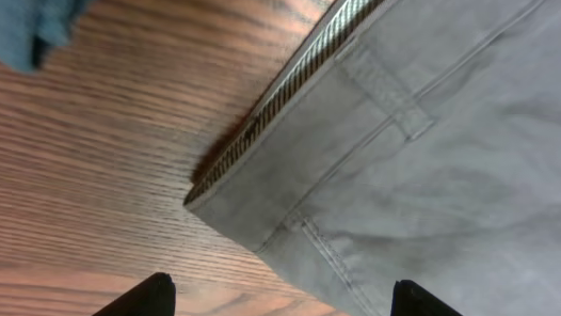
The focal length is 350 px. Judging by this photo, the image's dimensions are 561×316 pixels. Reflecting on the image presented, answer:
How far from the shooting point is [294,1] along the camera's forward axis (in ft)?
0.421

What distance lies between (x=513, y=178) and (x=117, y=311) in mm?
178

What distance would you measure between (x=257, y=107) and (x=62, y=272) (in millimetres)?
138

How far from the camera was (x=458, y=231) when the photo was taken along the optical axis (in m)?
0.181

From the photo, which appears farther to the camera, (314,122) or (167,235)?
(167,235)

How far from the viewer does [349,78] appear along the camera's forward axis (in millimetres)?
141

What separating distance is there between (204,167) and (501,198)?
14.8cm

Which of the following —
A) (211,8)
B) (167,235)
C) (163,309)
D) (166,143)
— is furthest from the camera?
(167,235)

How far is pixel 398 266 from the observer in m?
0.189

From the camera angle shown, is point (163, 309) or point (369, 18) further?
point (369, 18)

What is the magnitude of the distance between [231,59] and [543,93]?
0.134 metres

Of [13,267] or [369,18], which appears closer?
[369,18]

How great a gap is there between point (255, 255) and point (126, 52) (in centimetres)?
11.3

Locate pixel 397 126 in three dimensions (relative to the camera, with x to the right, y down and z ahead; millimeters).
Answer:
(51, -14, 150)

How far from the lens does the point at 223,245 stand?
0.583 feet

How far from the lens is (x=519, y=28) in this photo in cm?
13.6

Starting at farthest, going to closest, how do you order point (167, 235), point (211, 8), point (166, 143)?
1. point (167, 235)
2. point (166, 143)
3. point (211, 8)

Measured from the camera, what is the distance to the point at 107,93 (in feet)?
0.461

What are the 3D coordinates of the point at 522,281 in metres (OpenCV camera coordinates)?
(0.144, 0.073, 0.199)

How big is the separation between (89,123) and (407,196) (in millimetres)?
148

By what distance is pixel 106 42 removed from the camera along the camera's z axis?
132 mm

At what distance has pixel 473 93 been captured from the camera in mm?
147

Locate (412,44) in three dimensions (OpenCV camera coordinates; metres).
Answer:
(0.052, -0.045, 0.137)
